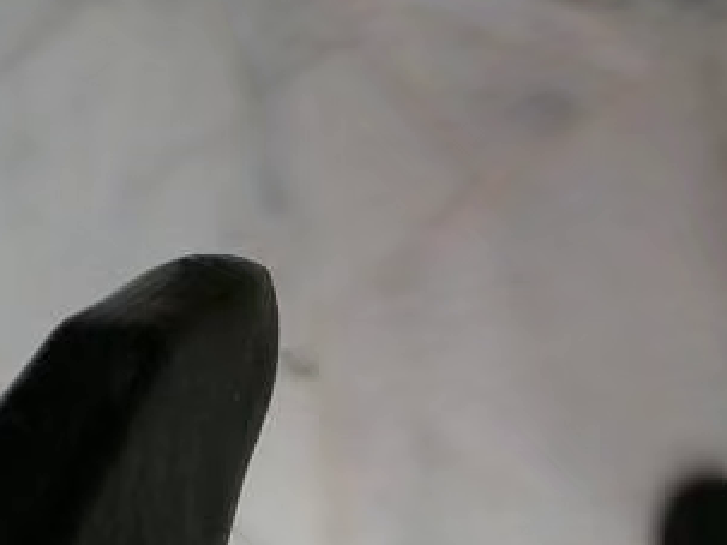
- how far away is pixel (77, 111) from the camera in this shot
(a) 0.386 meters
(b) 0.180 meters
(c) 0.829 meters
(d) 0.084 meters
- c
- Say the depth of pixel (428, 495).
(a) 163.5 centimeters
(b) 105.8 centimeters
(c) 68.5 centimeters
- c
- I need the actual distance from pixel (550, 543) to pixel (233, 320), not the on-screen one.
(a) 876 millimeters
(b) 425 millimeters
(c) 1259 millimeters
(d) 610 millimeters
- d
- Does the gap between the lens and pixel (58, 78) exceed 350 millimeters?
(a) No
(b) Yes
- b
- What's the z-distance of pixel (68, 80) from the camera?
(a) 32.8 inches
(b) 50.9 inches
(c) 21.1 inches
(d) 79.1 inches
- a
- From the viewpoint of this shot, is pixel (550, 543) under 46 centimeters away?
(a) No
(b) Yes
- a
